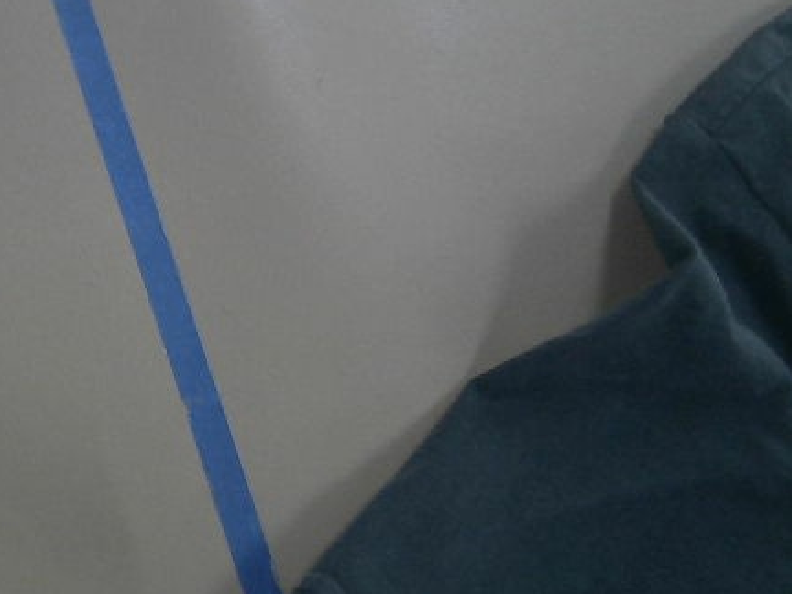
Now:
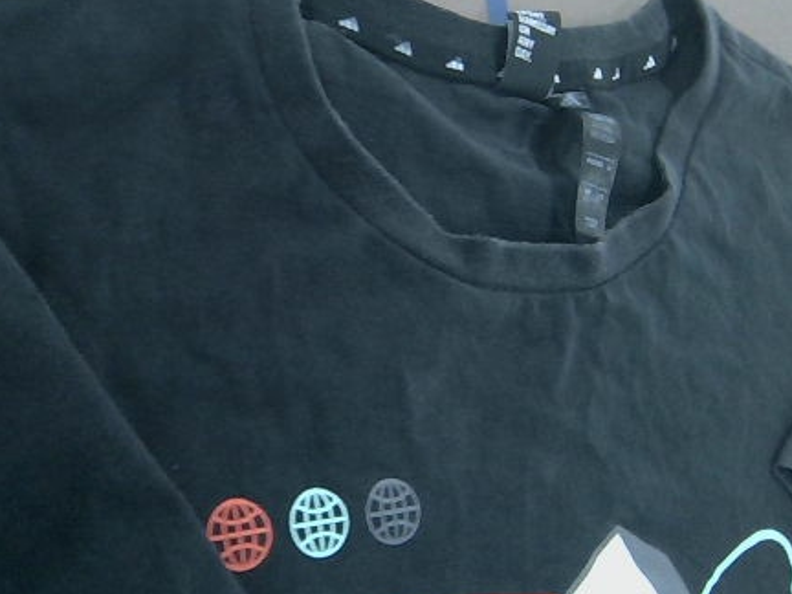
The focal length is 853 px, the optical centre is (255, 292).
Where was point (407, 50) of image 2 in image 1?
out of view
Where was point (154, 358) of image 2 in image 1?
out of view
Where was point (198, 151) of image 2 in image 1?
out of view
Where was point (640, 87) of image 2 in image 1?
out of view
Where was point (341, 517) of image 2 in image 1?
out of view
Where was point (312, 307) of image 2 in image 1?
out of view
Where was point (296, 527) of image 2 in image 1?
out of view
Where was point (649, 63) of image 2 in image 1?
out of view
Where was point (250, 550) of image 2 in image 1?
out of view
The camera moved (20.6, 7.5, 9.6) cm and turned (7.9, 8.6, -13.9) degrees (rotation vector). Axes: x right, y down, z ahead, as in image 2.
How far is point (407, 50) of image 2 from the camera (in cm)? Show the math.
Match in image 1: out of view, so can't triangulate
Depth by eye ≈ 28.1 cm
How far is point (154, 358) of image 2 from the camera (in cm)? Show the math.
Match in image 1: out of view, so can't triangulate
Depth by eye ≈ 22.0 cm
